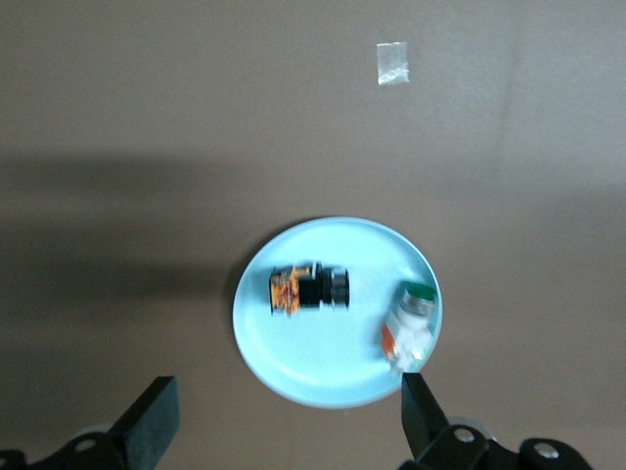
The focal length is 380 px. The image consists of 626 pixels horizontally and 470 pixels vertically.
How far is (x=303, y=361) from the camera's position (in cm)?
35.7

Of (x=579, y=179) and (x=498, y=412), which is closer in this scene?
(x=579, y=179)

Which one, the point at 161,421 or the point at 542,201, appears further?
the point at 542,201

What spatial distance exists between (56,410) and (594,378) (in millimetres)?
534

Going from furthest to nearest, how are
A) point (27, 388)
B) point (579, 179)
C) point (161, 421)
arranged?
point (27, 388), point (579, 179), point (161, 421)

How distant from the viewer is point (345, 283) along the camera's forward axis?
0.31m

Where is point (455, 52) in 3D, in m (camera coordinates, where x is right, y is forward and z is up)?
(0.107, 0.289, 0.143)

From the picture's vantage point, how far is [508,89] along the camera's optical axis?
0.979ft

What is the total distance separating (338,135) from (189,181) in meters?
0.13

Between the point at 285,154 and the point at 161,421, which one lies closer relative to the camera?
the point at 161,421

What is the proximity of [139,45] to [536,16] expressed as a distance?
11.76 inches

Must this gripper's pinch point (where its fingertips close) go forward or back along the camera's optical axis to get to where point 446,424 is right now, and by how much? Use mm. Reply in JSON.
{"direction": "back", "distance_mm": 50}

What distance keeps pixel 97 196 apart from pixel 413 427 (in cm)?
29.5

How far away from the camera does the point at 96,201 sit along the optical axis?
1.016 ft

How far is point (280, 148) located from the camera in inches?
11.97

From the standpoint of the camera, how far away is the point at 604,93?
30.2 centimetres

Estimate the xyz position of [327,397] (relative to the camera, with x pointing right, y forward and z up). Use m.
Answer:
(0.011, 0.360, -0.150)

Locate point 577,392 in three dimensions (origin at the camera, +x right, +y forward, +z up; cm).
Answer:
(26.7, 38.3, -15.6)

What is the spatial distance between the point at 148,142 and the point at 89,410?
26.7 cm

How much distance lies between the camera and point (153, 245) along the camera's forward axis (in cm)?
32.2

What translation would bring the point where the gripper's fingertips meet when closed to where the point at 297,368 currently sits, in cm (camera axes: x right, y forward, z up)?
(-0.7, 19.4, -6.0)

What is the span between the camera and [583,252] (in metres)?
0.34

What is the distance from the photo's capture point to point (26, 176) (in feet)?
0.99

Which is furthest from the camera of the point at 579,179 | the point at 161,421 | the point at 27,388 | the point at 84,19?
the point at 27,388

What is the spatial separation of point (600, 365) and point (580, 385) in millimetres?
27

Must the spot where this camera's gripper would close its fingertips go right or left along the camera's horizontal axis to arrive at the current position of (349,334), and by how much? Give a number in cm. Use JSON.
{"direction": "right", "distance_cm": 4.2}

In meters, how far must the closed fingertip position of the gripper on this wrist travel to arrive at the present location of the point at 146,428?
0.06
